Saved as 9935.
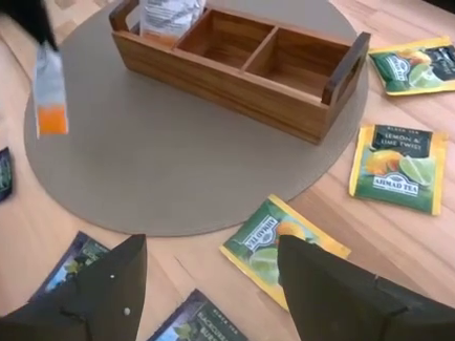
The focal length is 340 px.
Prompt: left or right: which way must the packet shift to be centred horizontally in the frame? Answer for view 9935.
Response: right

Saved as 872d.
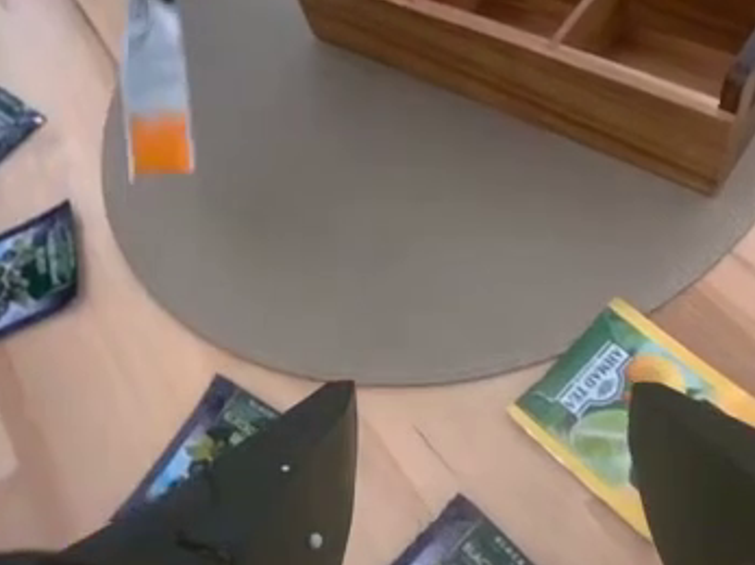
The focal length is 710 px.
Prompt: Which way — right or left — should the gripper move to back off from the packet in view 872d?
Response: right

